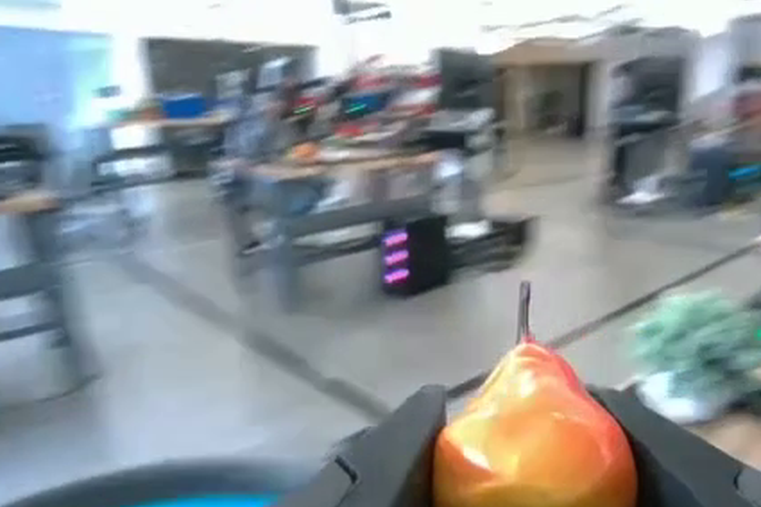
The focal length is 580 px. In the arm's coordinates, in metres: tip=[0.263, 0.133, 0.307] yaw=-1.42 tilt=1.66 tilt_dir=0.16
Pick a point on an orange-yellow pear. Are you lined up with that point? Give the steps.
Orange-yellow pear: pixel (530, 466)
Going straight down, the gripper lands at: (520, 424)
Error right in the picture ≈ -0.001 m
Error up in the picture ≈ -0.028 m
Picture right, in the arm's axes = (cos(yaw), sin(yaw)) = (cos(-1.42), sin(-1.42)) = (0.150, -0.989)
Picture up, in the arm's axes = (-sin(yaw), cos(yaw)) = (0.989, 0.150)
Move = error right × picture right + error up × picture up = -0.001 × (0.150, -0.989) + (-0.028) × (0.989, 0.150) = (-0.028, -0.003) m
Target = tip + move = (0.263, 0.133) + (-0.028, -0.003) = (0.235, 0.130) m
Length of the move = √((-0.028)² + (-0.003)²) = 0.028 m
Lined up (within 0.02 m)? 0.028 ≥ 0.02, so no
